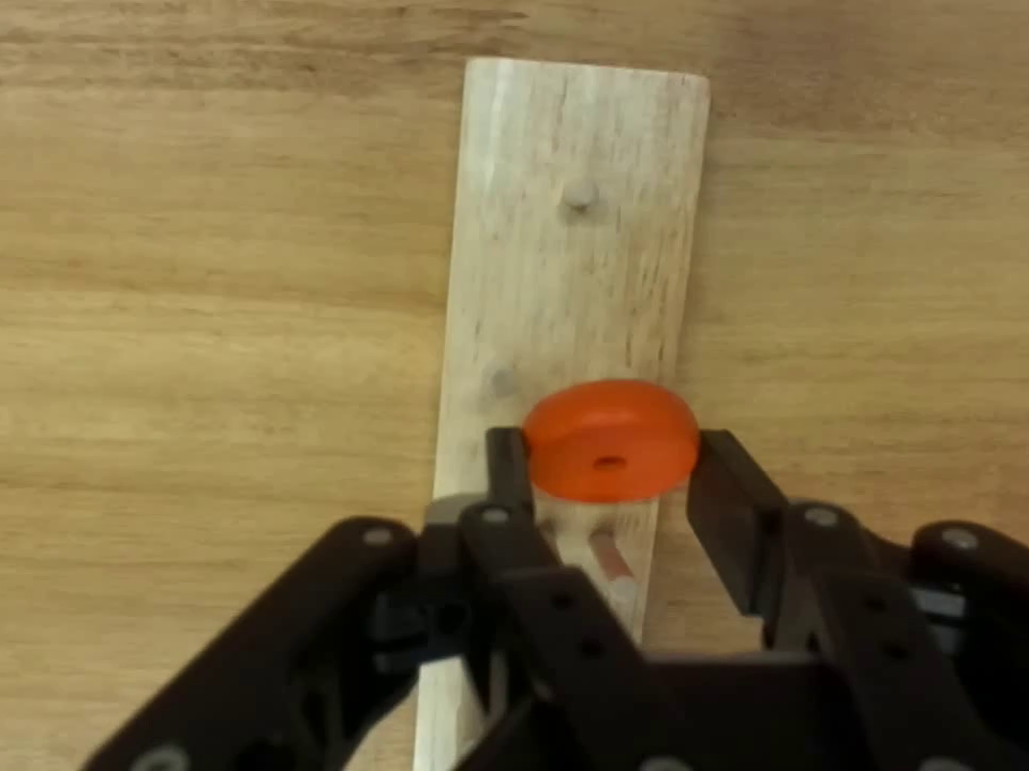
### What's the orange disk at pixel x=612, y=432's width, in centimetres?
3.4 cm.

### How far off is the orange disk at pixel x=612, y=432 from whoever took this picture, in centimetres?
15.2 cm.

